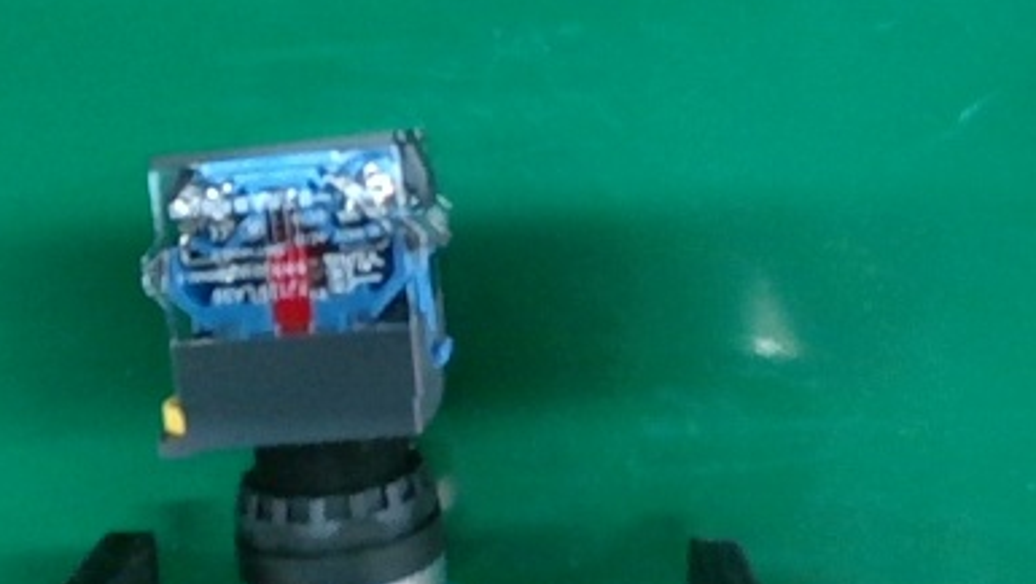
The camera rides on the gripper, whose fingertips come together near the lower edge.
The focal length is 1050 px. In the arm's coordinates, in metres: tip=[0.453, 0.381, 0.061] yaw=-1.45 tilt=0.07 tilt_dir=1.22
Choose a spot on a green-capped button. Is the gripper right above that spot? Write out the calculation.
Green-capped button: pixel (297, 329)
Going straight down, the gripper lands at: (430, 577)
Error right in the picture ≈ -0.011 m
Error up in the picture ≈ 0.047 m
Picture right, in the arm's axes = (cos(yaw), sin(yaw)) = (cos(-1.45), sin(-1.45)) = (0.121, -0.993)
Picture up, in the arm's axes = (-sin(yaw), cos(yaw)) = (0.993, 0.121)
Move = error right × picture right + error up × picture up = -0.011 × (0.121, -0.993) + 0.047 × (0.993, 0.121) = (0.045, 0.017) m
Target = tip + move = (0.453, 0.381) + (0.045, 0.017) = (0.498, 0.398) m
Distance to move = √(0.045² + 0.017²) = 0.048 m
Lined up (within 0.02 m)? 0.048 ≥ 0.02, so no
